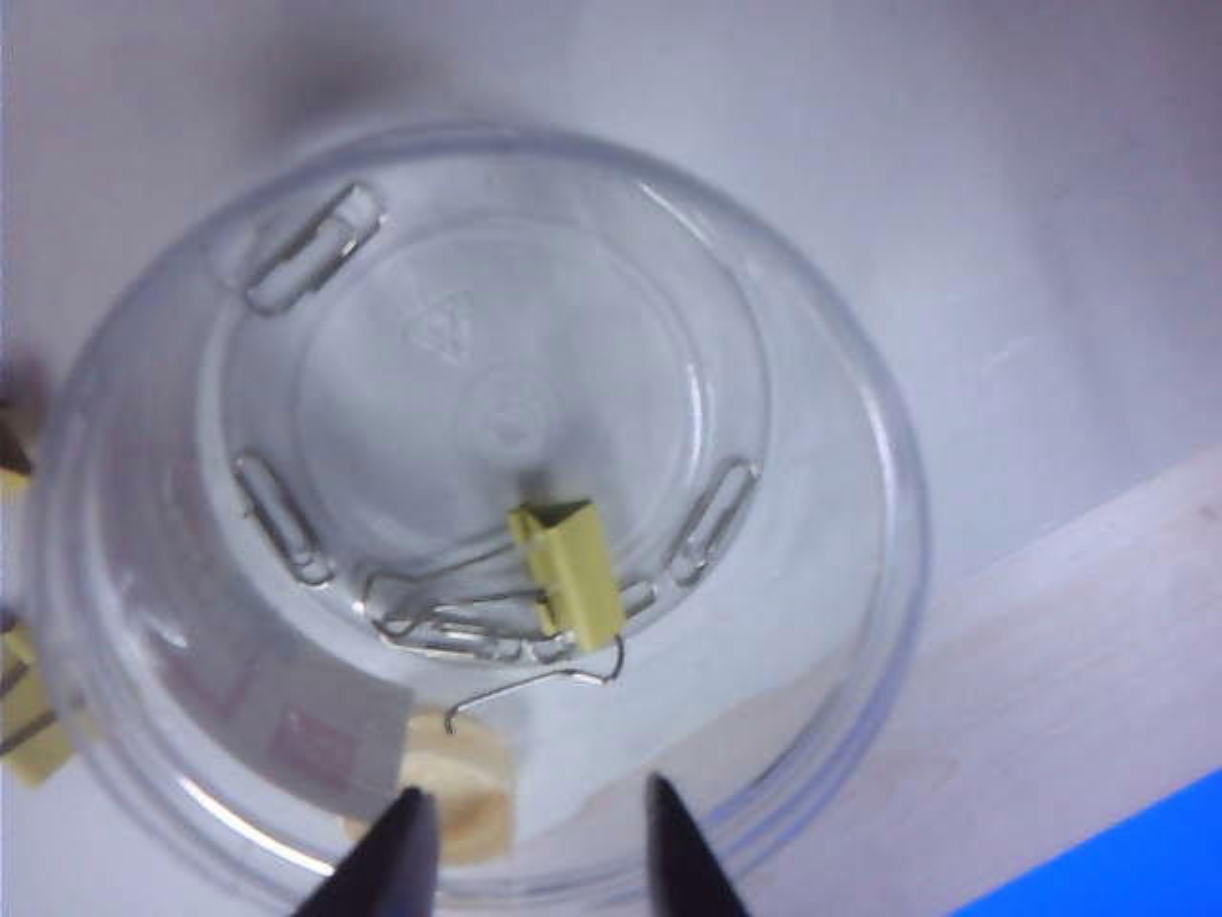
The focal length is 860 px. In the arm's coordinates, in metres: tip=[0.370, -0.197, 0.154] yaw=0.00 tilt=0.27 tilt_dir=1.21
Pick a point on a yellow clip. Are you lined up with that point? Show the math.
Yellow clip: pixel (562, 539)
Going straight down, the gripper lands at: (543, 588)
Gap right in the picture ≈ 0.003 m
Gap up in the picture ≈ 0.010 m
Picture right, in the arm's axes = (cos(yaw), sin(yaw)) = (cos(0.00), sin(0.00)) = (1.000, 0.000)
Picture up, in the arm's axes = (-sin(yaw), cos(yaw)) = (0.000, 1.000)
Move = gap right × picture right + gap up × picture up = 0.003 × (1.000, 0.000) + 0.010 × (0.000, 1.000) = (0.003, 0.010) m
New position = tip + move = (0.370, -0.197) + (0.003, 0.010) = (0.373, -0.187) m
Distance to move = √(0.003² + 0.010²) = 0.010 m
Lined up (within 0.02 m)? 0.010 < 0.02, so yes
